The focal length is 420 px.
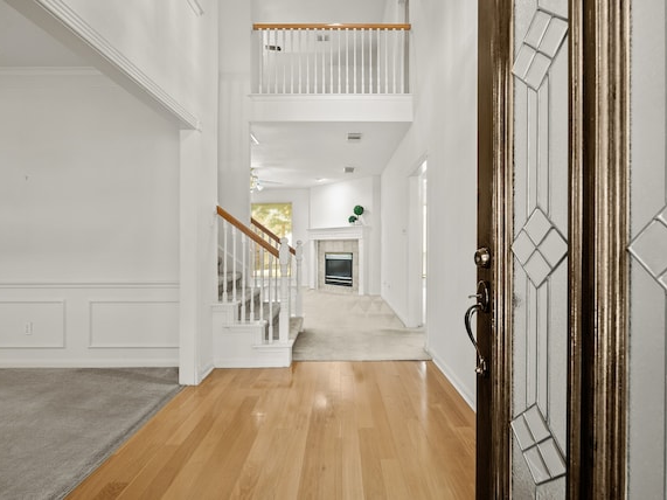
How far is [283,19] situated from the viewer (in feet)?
24.3

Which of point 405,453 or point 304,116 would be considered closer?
point 405,453

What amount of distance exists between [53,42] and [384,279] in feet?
20.5

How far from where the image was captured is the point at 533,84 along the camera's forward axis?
3.15 ft

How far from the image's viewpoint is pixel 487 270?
3.71 feet

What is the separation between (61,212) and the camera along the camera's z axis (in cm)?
392

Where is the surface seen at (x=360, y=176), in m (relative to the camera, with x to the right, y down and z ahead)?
(0.59, -1.60, 9.07)

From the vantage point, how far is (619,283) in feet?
2.31

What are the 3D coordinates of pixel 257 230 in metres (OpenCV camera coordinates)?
(-1.15, -0.29, 6.35)

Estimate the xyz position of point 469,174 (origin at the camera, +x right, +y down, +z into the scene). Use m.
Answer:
(0.96, -0.53, 2.91)

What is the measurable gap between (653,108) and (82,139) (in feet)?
14.4

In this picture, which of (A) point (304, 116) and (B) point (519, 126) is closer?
(B) point (519, 126)

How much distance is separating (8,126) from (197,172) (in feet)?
6.54

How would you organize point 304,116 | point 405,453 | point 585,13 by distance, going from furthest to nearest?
point 304,116 → point 405,453 → point 585,13

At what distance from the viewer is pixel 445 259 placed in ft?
11.7

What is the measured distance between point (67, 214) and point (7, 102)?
1.15 meters

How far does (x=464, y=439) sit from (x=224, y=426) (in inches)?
56.3

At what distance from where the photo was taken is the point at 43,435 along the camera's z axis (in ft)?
8.14

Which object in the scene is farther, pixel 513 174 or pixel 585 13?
pixel 513 174

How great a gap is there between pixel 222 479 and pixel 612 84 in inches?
84.0

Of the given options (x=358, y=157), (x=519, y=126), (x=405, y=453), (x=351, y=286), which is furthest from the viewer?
(x=351, y=286)

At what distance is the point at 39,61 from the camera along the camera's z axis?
3.72 metres

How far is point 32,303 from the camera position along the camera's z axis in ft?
12.8
